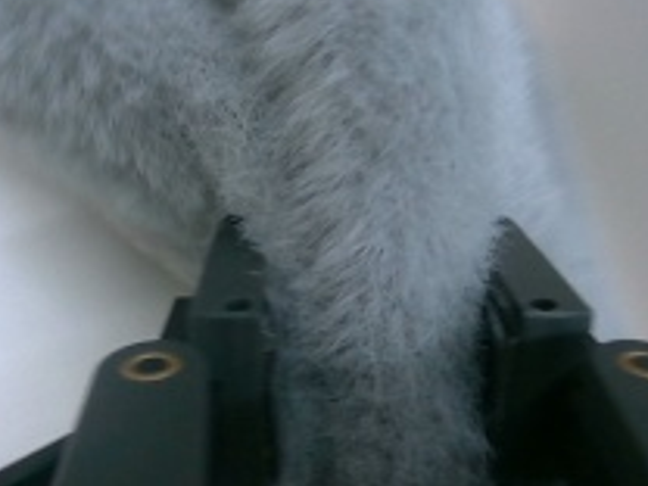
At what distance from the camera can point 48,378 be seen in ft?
0.437

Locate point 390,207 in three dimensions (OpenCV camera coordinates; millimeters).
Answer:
(9, -5, 92)

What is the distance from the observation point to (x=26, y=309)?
0.135m

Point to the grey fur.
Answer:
(309,101)

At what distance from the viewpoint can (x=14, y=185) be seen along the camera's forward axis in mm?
139

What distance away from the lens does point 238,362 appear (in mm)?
80

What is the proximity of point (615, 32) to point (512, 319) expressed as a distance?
0.552 feet

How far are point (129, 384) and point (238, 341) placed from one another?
0.046 ft

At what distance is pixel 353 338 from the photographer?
0.090 metres

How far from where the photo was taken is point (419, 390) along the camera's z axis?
8.9 cm

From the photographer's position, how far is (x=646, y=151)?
0.700ft

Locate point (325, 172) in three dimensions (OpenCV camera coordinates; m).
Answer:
(0.000, -0.010, 0.093)

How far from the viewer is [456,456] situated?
8.9 centimetres

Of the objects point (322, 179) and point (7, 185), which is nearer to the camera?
point (322, 179)

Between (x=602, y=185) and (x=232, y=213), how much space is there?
0.142m

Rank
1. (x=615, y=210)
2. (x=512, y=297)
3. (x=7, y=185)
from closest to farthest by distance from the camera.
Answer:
(x=512, y=297) → (x=7, y=185) → (x=615, y=210)

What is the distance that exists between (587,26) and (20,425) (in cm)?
19.3

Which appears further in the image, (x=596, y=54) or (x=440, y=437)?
(x=596, y=54)
